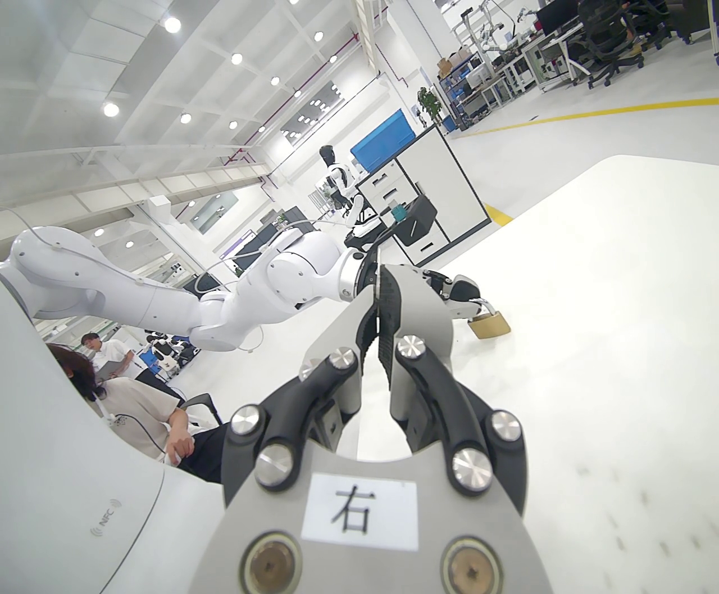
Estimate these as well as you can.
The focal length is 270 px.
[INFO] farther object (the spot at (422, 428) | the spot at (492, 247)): the spot at (492, 247)
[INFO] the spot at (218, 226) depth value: 218.7 in
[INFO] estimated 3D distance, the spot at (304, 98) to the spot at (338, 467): 269.5 in
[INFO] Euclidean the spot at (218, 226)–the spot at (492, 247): 238.8 in
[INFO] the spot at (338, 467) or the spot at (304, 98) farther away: the spot at (304, 98)
